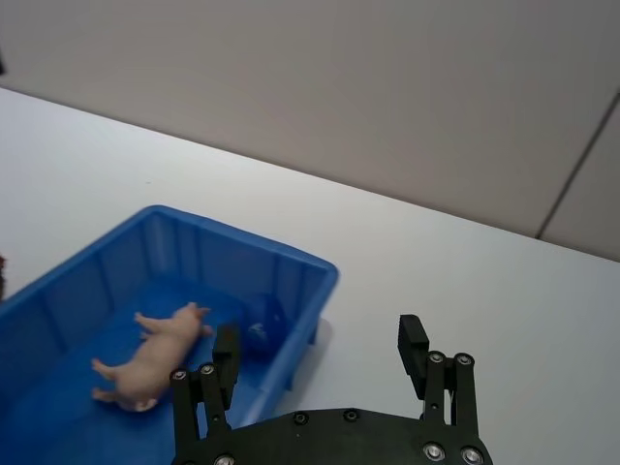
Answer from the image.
Query: From where this photo was taken, how far away is the point at (443, 446)?
Result: Estimated at 10.2cm.
Query: If I'm looking through this camera, how far away is the point at (323, 92)?
Result: 49.9cm or so.
Query: Does the camera see the point at (231, 92) from a shorter distance than the point at (26, 231)? Return a boolean.
Result: false
Query: For this photo, is the point at (35, 187) or the point at (491, 297) closer to the camera?
Result: The point at (491, 297) is closer to the camera.
Query: is the point at (472, 111) closer than 90cm to the camera
Return a boolean.
Result: true
